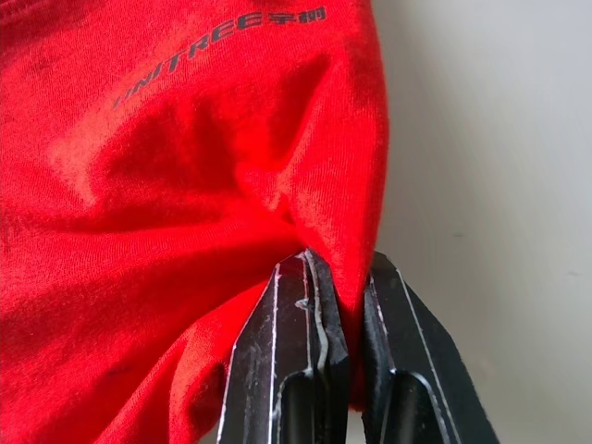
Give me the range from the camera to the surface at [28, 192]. 10.8cm
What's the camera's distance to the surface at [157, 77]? 10.0cm
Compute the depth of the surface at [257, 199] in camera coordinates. 9.8cm
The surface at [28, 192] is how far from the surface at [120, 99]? 3.9cm
